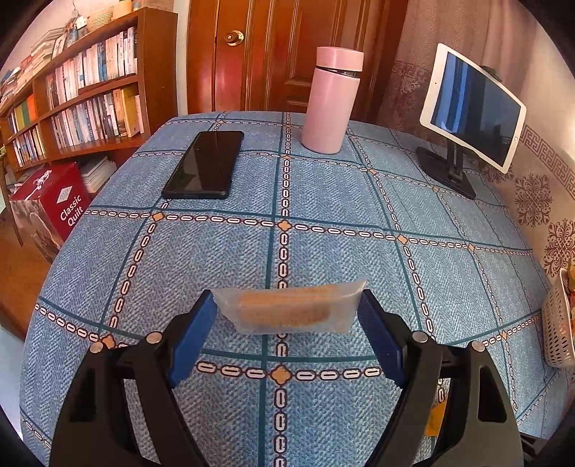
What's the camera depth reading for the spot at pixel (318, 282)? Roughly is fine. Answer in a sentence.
Its depth is about 17 centimetres.
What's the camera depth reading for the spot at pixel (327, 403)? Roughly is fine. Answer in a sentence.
Its depth is about 11 centimetres.
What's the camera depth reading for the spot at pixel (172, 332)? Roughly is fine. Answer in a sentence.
Its depth is about 7 centimetres.
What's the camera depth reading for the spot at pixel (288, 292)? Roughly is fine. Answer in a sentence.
Its depth is about 11 centimetres.
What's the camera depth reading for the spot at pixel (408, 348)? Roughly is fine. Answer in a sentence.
Its depth is about 6 centimetres.
